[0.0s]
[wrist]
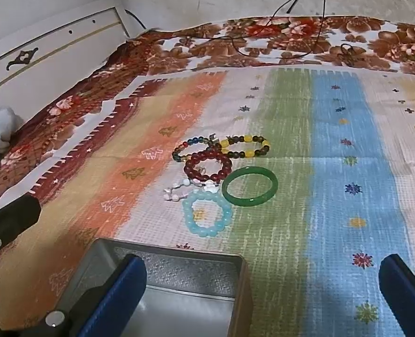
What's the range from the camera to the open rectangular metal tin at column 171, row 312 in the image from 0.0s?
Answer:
0.246 meters
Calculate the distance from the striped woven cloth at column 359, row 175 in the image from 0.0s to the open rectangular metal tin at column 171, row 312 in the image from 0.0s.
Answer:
0.292 meters
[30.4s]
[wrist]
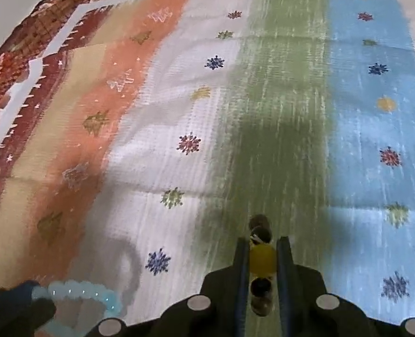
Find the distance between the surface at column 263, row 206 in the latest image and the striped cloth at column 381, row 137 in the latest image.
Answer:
0.128 meters
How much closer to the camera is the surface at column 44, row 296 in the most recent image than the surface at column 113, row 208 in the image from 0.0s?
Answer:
0.256 meters
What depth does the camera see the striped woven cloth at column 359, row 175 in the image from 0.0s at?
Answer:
0.352 meters
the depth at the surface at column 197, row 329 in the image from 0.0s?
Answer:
0.228 meters
